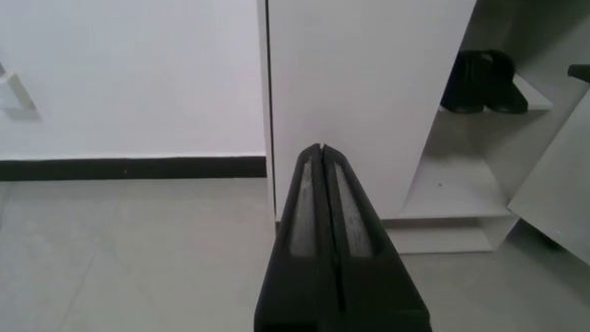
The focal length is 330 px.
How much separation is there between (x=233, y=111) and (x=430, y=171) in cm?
37.5

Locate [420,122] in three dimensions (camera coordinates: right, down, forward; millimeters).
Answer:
(150, -52, 393)

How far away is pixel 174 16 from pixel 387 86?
35.2cm

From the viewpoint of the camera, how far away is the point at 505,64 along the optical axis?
0.47m

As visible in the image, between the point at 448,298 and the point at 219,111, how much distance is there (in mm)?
519

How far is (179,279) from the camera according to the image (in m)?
0.55

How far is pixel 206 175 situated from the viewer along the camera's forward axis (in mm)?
686

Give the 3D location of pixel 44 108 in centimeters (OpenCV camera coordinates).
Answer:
(-45.4, -10.5, 58.5)

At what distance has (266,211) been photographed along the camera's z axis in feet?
2.11

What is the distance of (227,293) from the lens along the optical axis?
532 mm

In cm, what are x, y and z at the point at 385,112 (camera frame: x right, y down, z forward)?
(10.5, -6.2, 38.1)

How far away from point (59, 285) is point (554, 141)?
0.78 m

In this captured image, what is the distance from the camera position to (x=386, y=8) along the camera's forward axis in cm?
30.6

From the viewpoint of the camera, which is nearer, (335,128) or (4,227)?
(335,128)

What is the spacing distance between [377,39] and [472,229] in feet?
1.53

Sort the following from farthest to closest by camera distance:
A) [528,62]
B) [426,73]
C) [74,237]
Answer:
[74,237] > [528,62] > [426,73]

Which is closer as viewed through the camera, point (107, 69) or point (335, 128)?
point (335, 128)

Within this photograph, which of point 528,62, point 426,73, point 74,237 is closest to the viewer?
point 426,73

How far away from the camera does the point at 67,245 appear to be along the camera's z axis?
1.919 ft

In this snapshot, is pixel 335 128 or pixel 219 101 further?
pixel 219 101

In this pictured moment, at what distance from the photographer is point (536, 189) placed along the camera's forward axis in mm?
466

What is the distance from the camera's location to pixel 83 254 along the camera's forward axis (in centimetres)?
57.5

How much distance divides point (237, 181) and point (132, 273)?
258mm
